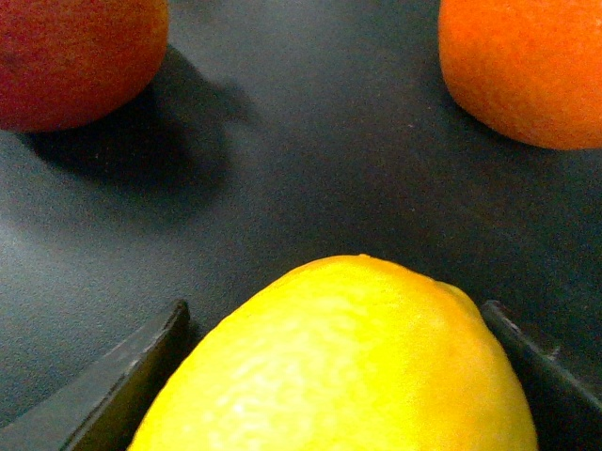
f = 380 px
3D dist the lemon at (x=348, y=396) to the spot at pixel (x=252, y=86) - 118mm
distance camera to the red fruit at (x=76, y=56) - 85mm
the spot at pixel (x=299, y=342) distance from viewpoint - 61mm
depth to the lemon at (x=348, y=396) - 55mm
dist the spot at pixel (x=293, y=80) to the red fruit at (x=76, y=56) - 78mm
